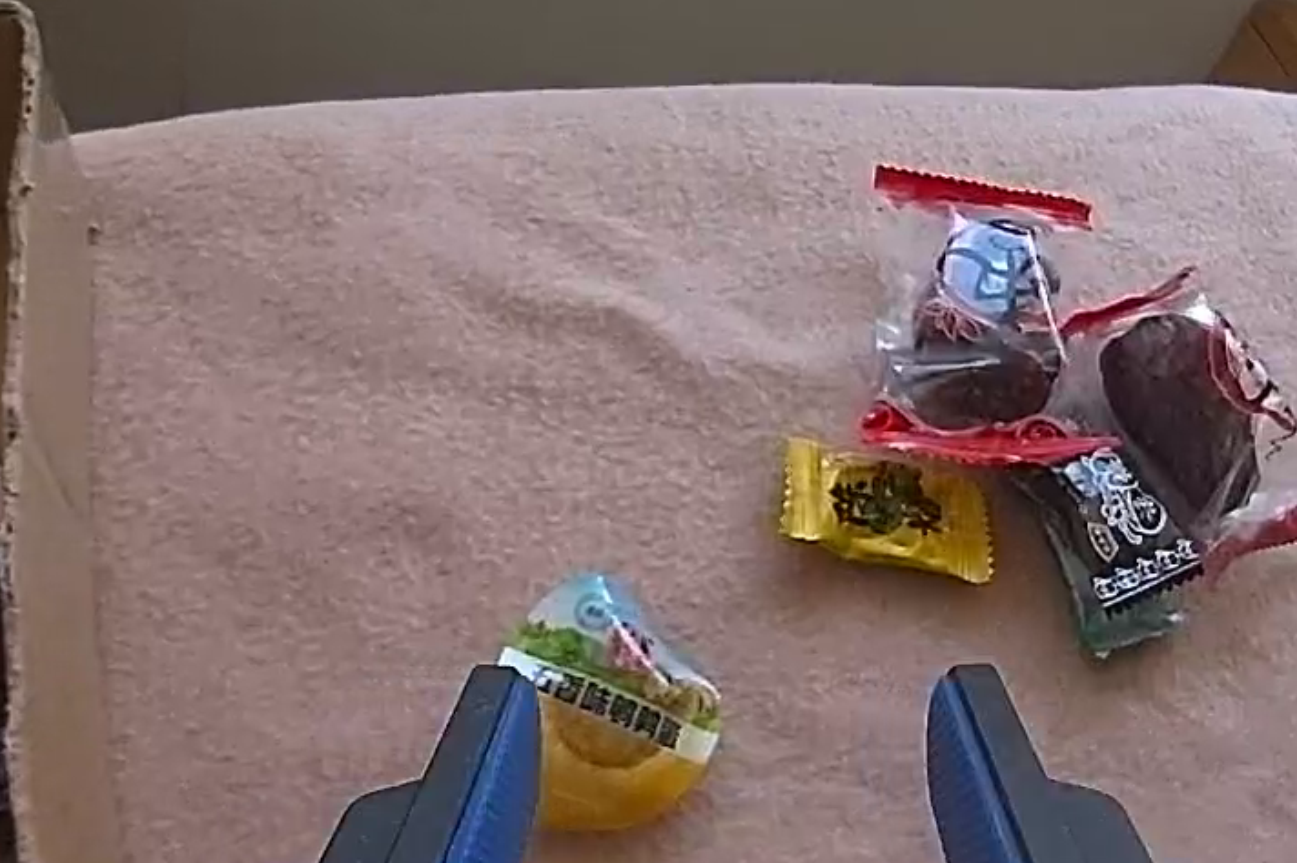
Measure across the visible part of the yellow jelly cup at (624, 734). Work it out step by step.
True size ≈ 4.5 cm
Edge pixels: (585, 575), (646, 824)
Size in pixels = √((646 - 585)² + (824 - 575)²) = 256 px
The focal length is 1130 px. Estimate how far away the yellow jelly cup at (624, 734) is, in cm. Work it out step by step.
Depth = focal length × true size / size in pixels = 1130 × 4.5 / 256 = 19.9 cm
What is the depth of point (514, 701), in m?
0.106
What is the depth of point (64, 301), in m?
0.192
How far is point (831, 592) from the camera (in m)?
0.220
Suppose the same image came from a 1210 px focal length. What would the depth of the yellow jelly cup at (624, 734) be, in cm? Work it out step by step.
Depth = focal length × true size / size in pixels = 1210 × 4.5 / 256 = 21.3 cm
